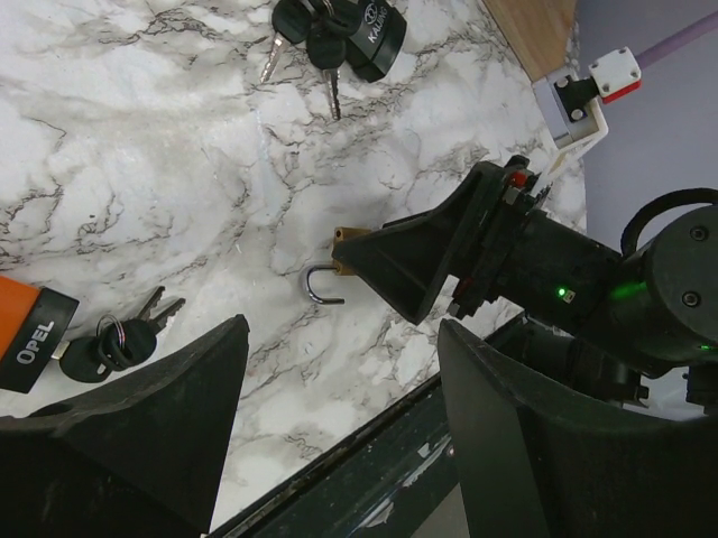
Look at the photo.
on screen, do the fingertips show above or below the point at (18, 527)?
above
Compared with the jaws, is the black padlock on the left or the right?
right
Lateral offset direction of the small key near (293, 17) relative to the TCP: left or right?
left
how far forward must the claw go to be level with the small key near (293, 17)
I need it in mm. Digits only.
237
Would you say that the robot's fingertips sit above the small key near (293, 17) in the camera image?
no
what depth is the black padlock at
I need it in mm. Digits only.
322
